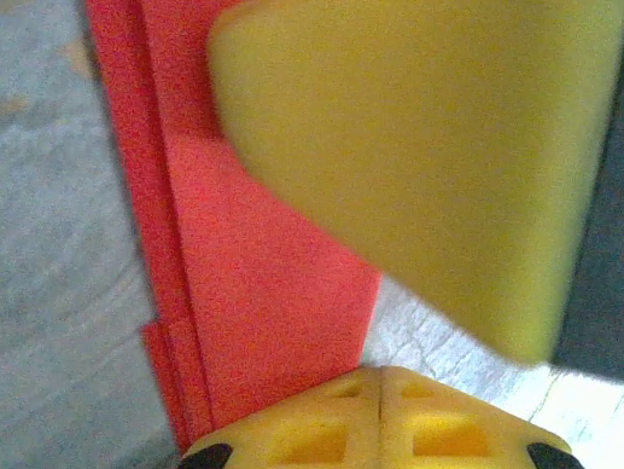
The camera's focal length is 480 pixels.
### Are my fingertips within 8.2 centimetres of the layered paper at <268, 290>?
(1) Yes
(2) No
(1) Yes

